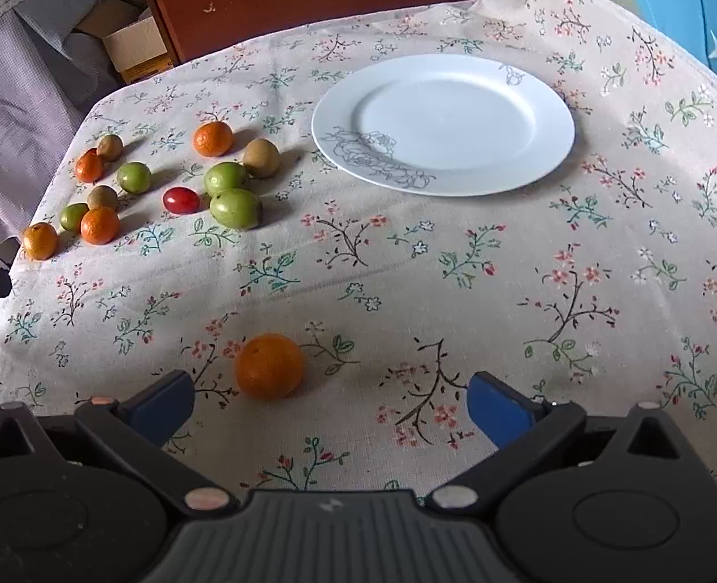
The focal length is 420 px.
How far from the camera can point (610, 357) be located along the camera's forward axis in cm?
18.4

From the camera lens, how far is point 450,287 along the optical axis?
0.22 meters

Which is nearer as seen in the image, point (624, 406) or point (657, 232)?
point (624, 406)

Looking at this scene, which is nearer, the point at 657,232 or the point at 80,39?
the point at 657,232

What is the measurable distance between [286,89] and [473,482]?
39.7 centimetres

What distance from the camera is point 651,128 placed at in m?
0.27

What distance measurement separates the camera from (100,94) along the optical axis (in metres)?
0.55

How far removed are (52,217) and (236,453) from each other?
306 mm

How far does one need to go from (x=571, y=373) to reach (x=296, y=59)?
0.41 m

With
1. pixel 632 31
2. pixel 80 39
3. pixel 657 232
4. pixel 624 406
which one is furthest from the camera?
pixel 80 39

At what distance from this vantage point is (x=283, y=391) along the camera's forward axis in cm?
19.0

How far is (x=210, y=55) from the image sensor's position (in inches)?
17.54

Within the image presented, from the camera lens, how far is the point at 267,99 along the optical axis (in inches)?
14.39

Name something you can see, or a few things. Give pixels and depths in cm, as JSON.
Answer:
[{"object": "white plate", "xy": [443, 121], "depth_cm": 30.7}]

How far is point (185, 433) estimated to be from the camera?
0.19 meters

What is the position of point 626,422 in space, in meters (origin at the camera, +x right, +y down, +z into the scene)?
(0.058, 0.028, 0.074)

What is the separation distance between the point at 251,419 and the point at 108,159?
0.32 metres

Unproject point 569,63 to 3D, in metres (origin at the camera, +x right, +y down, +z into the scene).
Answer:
(0.218, -0.226, 0.344)
